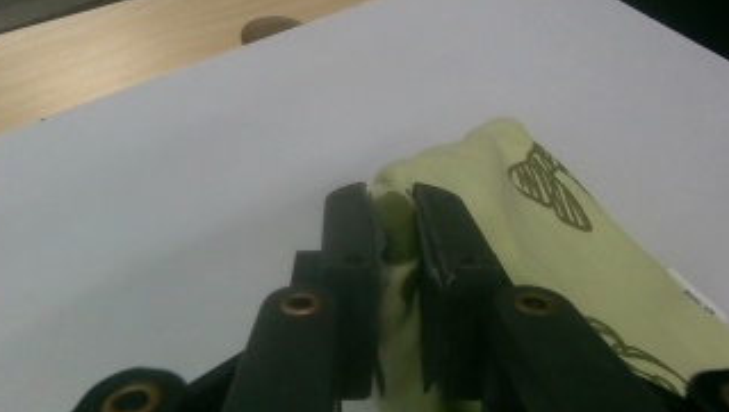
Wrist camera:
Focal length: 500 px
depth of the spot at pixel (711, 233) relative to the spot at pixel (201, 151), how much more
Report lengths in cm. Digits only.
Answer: 3.6
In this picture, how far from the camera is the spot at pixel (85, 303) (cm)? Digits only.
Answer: 17.0
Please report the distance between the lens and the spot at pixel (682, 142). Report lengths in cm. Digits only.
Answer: 29.9
